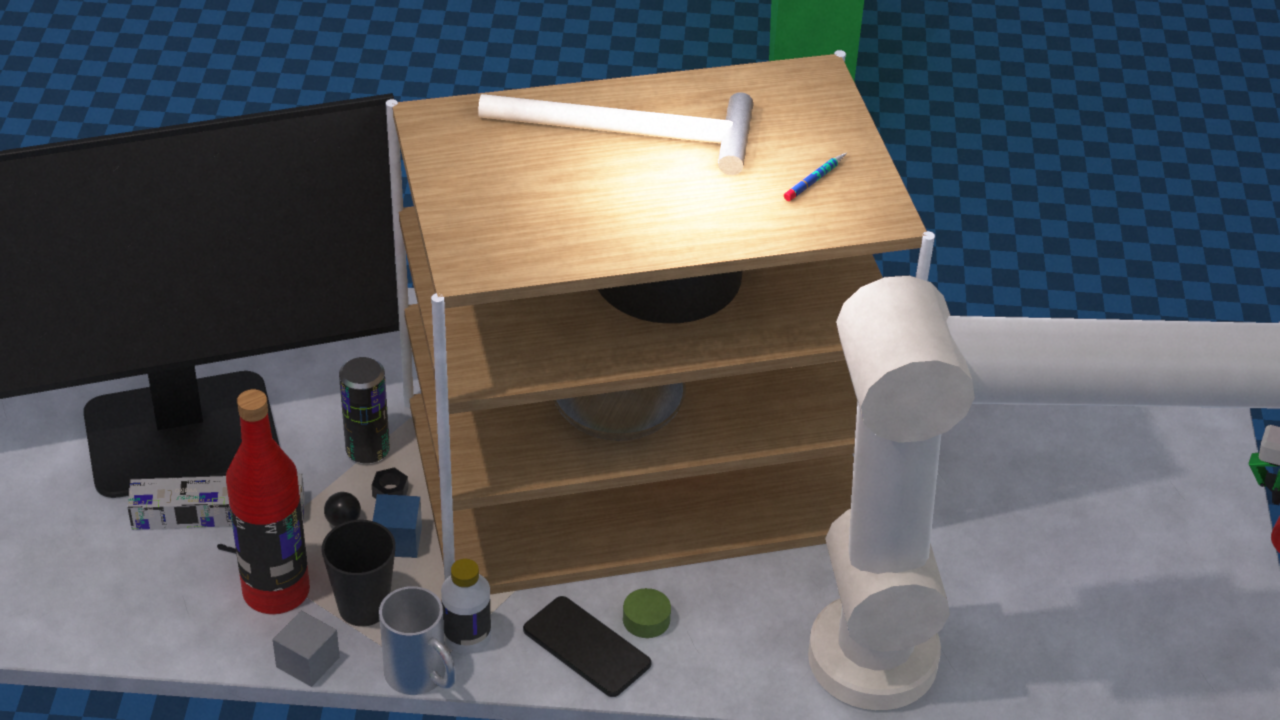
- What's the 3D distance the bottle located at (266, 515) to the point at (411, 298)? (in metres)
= 0.56
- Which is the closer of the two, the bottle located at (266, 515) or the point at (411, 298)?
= bottle located at (266, 515)
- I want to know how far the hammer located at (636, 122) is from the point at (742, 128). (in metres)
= 0.11
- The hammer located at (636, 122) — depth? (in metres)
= 2.34
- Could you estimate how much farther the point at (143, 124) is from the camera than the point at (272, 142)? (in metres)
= 2.15
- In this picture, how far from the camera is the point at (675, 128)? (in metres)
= 2.34
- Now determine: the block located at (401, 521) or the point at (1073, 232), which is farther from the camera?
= point at (1073, 232)
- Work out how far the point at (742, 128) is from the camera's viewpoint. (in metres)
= 2.34
